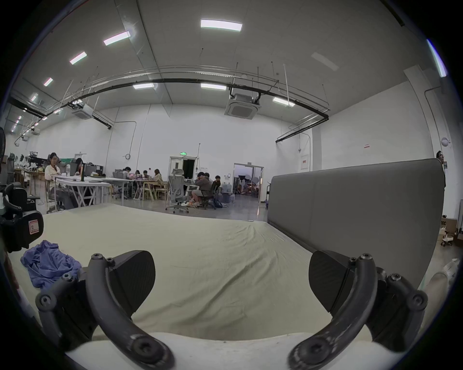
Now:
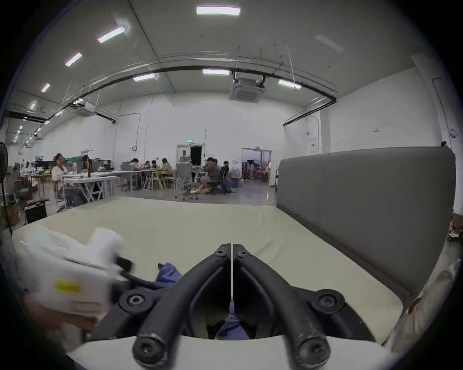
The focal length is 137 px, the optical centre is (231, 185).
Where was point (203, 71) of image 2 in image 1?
[201, 85]
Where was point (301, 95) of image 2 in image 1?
[294, 113]
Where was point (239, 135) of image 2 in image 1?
[232, 150]
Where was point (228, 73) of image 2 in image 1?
[225, 88]
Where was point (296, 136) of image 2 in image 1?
[288, 152]
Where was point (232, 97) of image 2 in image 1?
[227, 112]
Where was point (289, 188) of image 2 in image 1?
[280, 204]
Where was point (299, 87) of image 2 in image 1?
[293, 105]
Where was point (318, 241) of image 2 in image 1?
[309, 255]
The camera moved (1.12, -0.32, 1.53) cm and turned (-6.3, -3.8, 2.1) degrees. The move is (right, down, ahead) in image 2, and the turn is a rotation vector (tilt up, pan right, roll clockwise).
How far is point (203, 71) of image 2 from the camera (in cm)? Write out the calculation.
Match in image 1: (201, 85)
Lens distortion: too large to triangulate
Estimated depth: about 460.5 cm
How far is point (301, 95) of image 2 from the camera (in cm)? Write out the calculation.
Match in image 1: (294, 113)
Lens distortion: too large to triangulate
Estimated depth: about 585.0 cm
